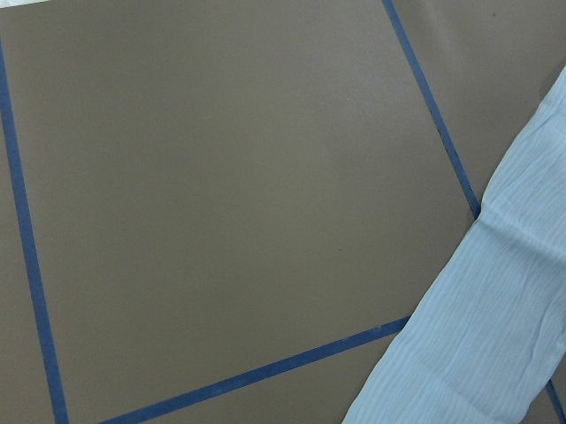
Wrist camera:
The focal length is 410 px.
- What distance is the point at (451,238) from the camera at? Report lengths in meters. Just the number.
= 0.391
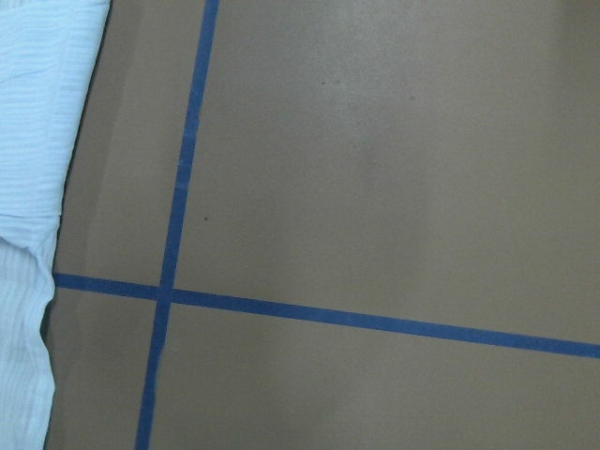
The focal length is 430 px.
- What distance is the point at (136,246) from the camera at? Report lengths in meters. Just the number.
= 0.307
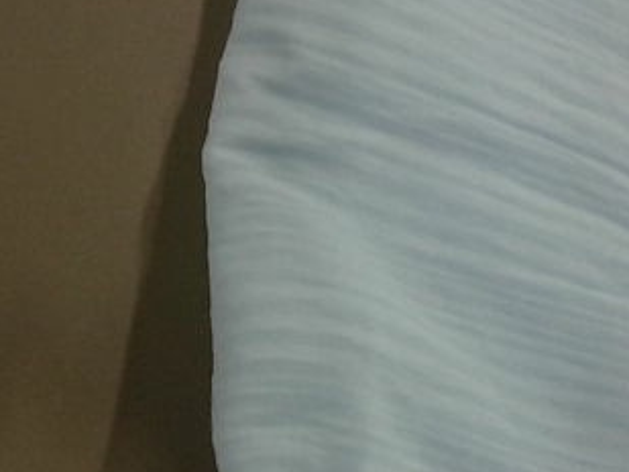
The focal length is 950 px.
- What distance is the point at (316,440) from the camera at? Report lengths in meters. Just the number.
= 0.173
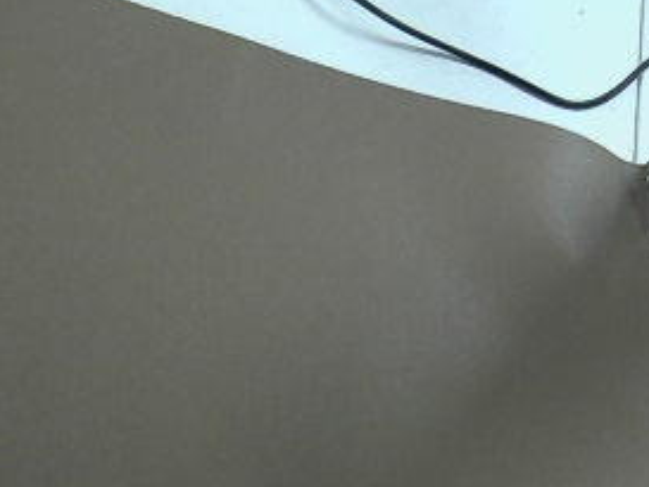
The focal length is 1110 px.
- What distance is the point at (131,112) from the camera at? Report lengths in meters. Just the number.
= 0.301
